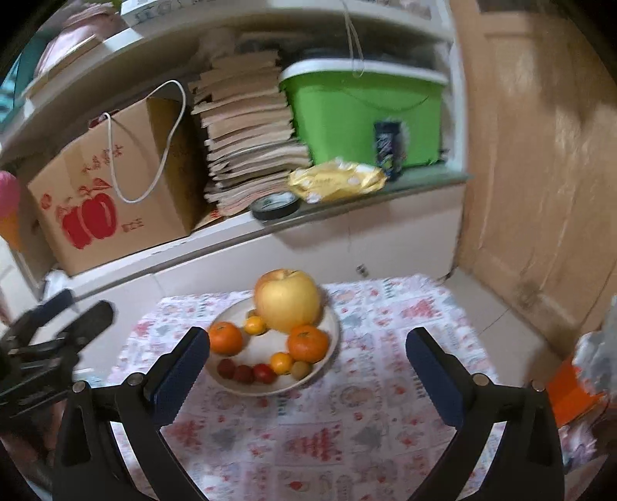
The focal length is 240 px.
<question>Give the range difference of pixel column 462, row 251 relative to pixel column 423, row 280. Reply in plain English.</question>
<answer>Close to 18.6 inches.</answer>
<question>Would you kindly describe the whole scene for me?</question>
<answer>A table covered with a floral-patterned cloth holds a plate of assorted round fruit. Behind it, a shelf carries a cardboard box with red apples printed on it, a stack of papers or flattened card, a roll of tape and a green bin. Dark gripper fingers reach in from the bottom of the view, and a wooden panel stands on the right.</answer>
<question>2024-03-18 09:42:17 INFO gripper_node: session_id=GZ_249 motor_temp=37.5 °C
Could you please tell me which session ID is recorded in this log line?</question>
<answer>GZ_249</answer>
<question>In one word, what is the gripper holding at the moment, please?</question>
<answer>Nothing</answer>
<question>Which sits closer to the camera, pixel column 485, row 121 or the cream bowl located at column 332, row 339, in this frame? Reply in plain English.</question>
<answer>It looks like the cream bowl located at column 332, row 339 is nearer.</answer>
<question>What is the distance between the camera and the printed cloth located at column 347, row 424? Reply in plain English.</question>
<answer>Maybe 8.3 inches.</answer>
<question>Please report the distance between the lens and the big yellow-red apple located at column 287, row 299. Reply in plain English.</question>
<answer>Around 11.6 inches.</answer>
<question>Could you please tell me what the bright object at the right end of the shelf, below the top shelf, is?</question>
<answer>A green plastic bin</answer>
